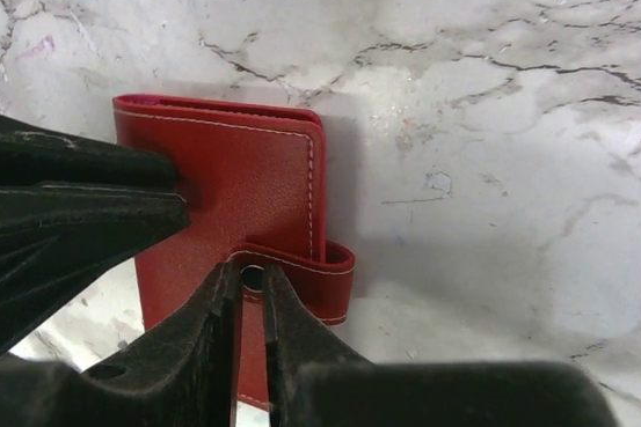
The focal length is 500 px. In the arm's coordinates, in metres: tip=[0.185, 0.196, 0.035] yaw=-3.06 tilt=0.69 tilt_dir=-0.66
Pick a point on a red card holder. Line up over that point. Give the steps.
Red card holder: pixel (242, 149)
Going straight down, the gripper lands at: (288, 242)
Offset right in the image ~ -0.008 m
Offset up in the image ~ 0.034 m
Image right, in the arm's axes = (cos(yaw), sin(yaw)) = (cos(-3.06), sin(-3.06)) = (-0.997, -0.082)
Image up, in the arm's axes = (-sin(yaw), cos(yaw)) = (0.082, -0.997)
Move = offset right * image right + offset up * image up = -0.008 * (-0.997, -0.082) + 0.034 * (0.082, -0.997) = (0.011, -0.033) m
Target = tip + move = (0.185, 0.196) + (0.011, -0.033) = (0.196, 0.163) m
Length of the move = sqrt(0.011**2 + (-0.033)**2) = 0.035 m
Lined up to begin with (within 0.02 m)? 0.035 >= 0.02, so no
